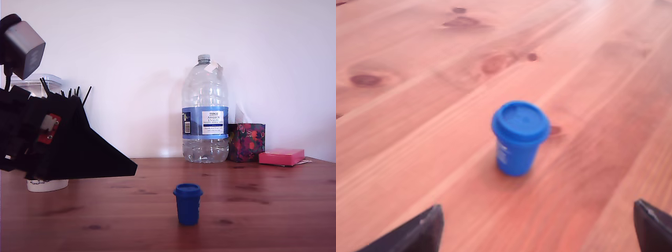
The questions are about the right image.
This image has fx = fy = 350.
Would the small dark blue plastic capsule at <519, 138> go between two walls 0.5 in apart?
Nope
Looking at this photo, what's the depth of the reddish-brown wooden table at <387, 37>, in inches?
13.2 in
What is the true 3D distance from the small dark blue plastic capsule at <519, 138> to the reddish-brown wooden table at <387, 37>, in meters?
0.202 m
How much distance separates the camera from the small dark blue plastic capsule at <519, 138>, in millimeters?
208 mm
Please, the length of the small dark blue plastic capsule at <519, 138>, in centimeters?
4.9 cm
